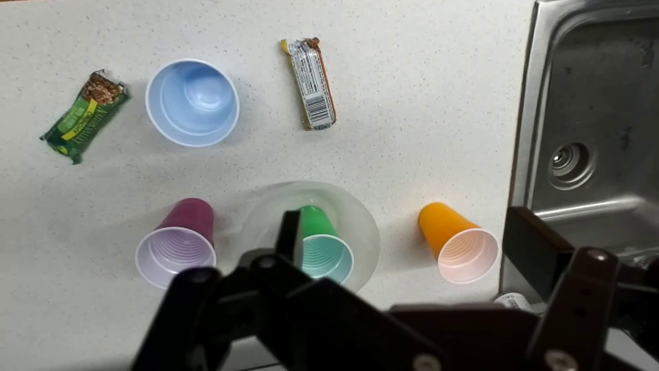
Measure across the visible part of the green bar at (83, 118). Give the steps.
True size ~ 11.6 cm
Endpoints: (58, 152), (112, 81)
Apparent size = sqrt((112 - 58)**2 + (152 - 81)**2) = 89 px
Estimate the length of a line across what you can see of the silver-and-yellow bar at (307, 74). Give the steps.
True size ~ 11.9 cm
Endpoints: (299, 40), (320, 129)
Apparent size = sqrt((320 - 299)**2 + (129 - 40)**2) = 91 px
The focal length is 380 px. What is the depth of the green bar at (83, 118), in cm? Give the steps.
Depth = focal length * true size / apparent size = 380 * 11.6 / 89 = 49.5 cm
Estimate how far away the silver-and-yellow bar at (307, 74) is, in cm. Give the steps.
Depth = focal length * true size / apparent size = 380 * 11.9 / 91 = 49.7 cm
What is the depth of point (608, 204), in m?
0.846
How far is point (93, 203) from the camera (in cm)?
53.1
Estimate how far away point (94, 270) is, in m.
0.574
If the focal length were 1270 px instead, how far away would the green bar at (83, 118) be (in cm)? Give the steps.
Depth = focal length * true size / apparent size = 1270 * 11.6 / 89 = 165.5 cm
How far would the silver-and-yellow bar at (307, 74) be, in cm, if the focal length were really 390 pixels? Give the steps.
Depth = focal length * true size / apparent size = 390 * 11.9 / 91 = 51.0 cm
